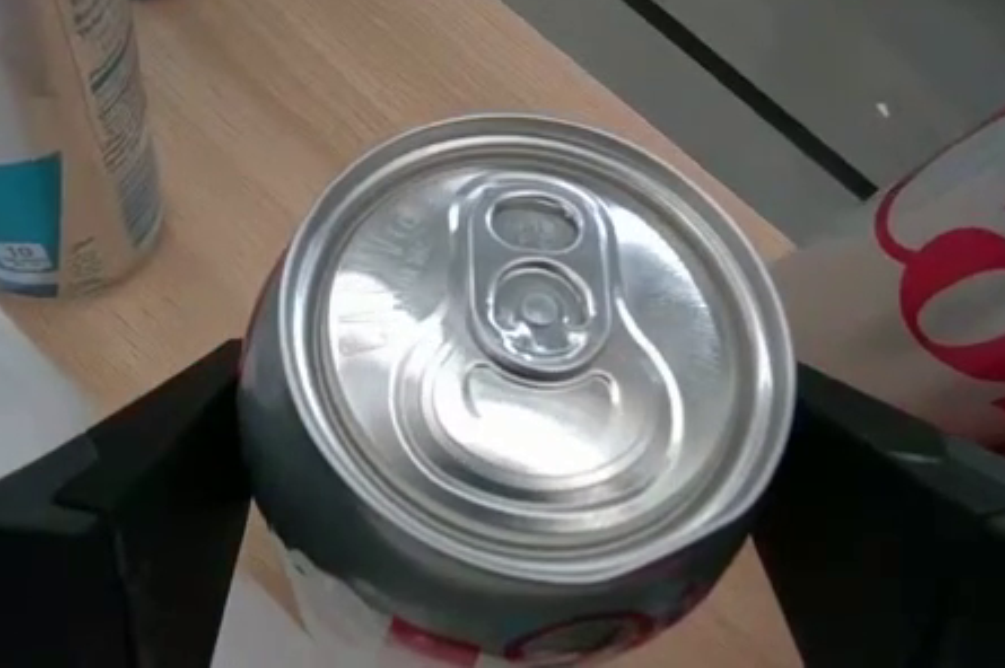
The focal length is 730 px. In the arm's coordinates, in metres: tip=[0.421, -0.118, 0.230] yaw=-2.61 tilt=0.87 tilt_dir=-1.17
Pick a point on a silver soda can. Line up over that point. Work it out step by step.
Silver soda can: at (531, 341)
Going straight down, the gripper lands at: (499, 386)
Error right in the image ≈ -0.005 m, after correcting for the viewing angle (in raw pixels, the point is right of the landing spot)
Error up in the image ≈ -0.007 m, after correcting for the viewing angle (in raw pixels, the point is above the landing spot)
Image right, in the arm's axes = (cos(yaw), sin(yaw)) = (cos(-2.61), sin(-2.61)) = (-0.862, -0.507)
Image up, in the arm's axes = (-sin(yaw), cos(yaw)) = (0.507, -0.862)
Move = error right × image right + error up × image up = -0.005 × (-0.862, -0.507) + (-0.007) × (0.507, -0.862) = (0.001, 0.009) m
Target = tip + move = (0.421, -0.118) + (0.001, 0.009) = (0.422, -0.109) m
Length of the move = √(0.001² + 0.009²) = 0.009 m
Lined up before the move (within 0.02 m)? 0.009 < 0.02, so yes
